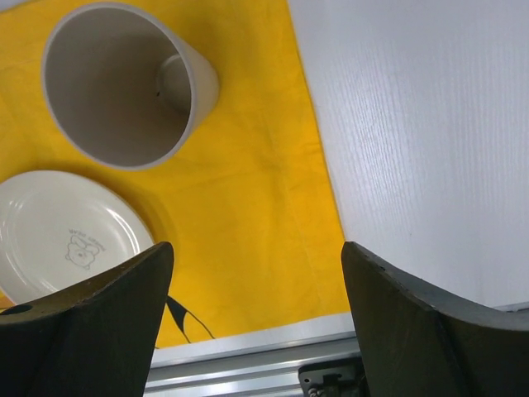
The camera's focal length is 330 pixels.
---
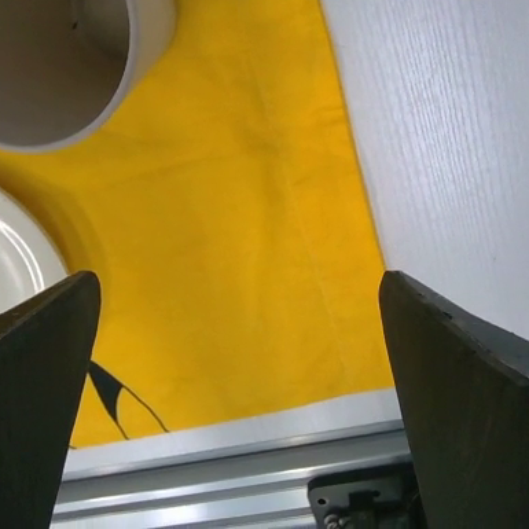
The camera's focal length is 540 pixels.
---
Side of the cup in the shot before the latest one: left.
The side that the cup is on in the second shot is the left.
